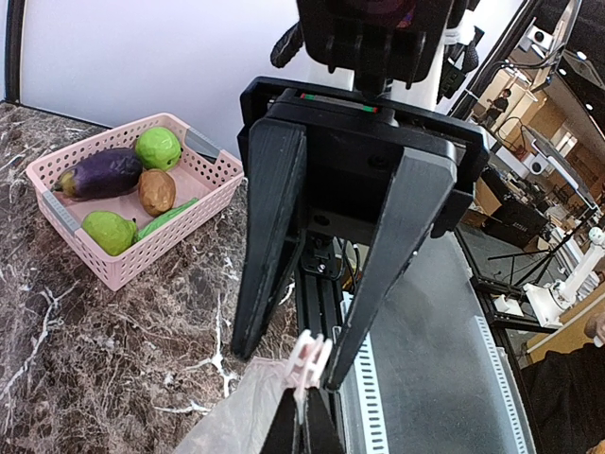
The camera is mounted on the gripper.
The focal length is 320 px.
the spot at (461, 334) behind the spot at (21, 160) (depth) = 176 mm.
the spot at (44, 432) ↔ the spot at (381, 23) distance = 407 mm.
lens-to-spot at (144, 235) distance = 398 mm.
